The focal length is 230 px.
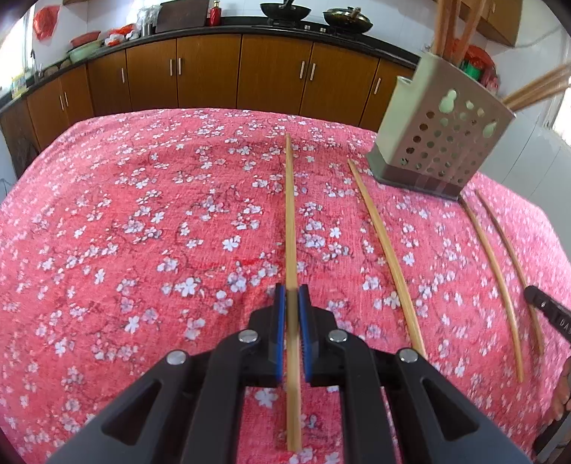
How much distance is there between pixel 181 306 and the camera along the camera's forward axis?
0.371 feet

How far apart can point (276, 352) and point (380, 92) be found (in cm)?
144.9

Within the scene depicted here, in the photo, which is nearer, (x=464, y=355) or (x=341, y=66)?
(x=464, y=355)

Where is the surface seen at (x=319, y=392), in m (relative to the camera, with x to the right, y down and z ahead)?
(0.017, 0.081, 0.095)

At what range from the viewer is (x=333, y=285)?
0.136 m

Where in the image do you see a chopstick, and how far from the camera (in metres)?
(290, 216), 0.164 metres

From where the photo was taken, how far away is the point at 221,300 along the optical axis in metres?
0.120

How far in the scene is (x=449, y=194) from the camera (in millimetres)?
228

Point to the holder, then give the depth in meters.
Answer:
(440, 149), 0.183 meters

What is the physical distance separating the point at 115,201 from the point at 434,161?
0.303 metres

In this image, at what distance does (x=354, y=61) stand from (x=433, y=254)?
127.1 centimetres

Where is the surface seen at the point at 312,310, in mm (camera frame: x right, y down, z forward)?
(11, 33, 94)

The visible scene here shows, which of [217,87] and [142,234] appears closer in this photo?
[142,234]

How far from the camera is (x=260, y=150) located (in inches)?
8.62

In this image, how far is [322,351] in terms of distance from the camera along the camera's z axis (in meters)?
0.072

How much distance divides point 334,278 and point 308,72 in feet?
4.212

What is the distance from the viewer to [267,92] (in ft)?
3.755

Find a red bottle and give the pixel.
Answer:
(215, 18)

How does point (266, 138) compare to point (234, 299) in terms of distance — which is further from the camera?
point (266, 138)

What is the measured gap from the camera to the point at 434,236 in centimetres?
18.0
